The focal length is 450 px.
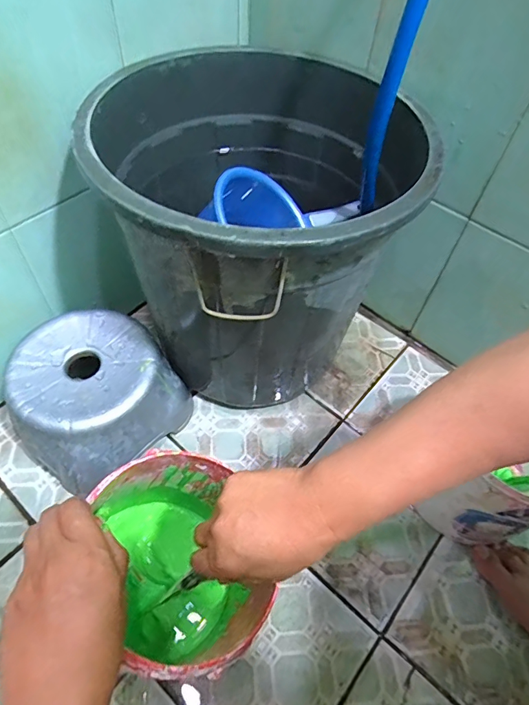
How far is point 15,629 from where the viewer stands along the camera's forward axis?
0.28 m

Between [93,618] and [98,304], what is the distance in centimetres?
52.4

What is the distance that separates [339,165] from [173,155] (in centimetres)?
23.8

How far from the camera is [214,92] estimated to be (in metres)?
0.61

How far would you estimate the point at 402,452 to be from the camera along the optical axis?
29.9 centimetres

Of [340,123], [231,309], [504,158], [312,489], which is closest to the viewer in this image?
[312,489]

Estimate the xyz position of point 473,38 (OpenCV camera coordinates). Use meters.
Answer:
(0.222, -0.334, 0.474)

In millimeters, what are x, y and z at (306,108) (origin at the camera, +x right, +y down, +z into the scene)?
(57, -334, 611)

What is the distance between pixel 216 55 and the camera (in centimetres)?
57.2

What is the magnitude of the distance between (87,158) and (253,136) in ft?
1.04

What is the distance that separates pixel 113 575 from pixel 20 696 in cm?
7.5

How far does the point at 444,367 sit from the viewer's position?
764 millimetres

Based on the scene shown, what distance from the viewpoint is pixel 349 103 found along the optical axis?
0.59 m

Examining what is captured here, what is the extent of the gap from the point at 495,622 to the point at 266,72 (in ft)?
2.47

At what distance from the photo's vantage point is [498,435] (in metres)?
0.27

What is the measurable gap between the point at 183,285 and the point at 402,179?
30.5 cm

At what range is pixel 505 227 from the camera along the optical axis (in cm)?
56.8

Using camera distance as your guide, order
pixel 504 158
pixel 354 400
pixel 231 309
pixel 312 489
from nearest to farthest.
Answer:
pixel 312 489 < pixel 231 309 < pixel 504 158 < pixel 354 400

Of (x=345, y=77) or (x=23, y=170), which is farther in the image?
(x=345, y=77)

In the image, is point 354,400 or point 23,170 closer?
point 23,170

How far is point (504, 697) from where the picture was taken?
50.4cm

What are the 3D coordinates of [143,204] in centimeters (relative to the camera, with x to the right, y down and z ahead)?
(-10.3, -12.6, 37.9)

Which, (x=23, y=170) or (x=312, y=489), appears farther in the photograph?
(x=23, y=170)
